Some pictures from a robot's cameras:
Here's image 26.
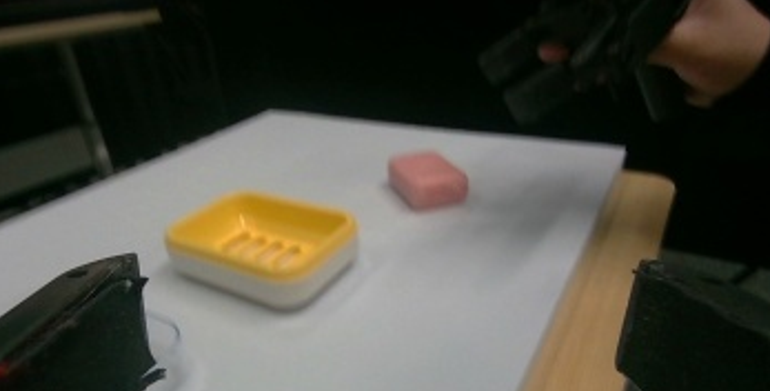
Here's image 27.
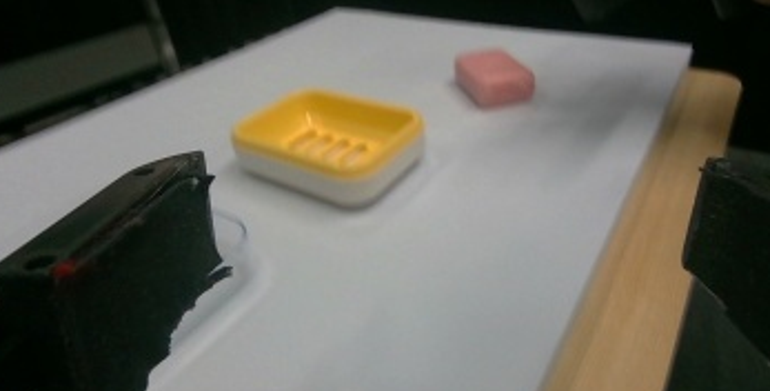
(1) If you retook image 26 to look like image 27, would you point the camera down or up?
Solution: down
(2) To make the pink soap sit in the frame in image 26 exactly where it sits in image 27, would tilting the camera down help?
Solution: yes
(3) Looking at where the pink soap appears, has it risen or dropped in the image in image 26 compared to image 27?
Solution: dropped
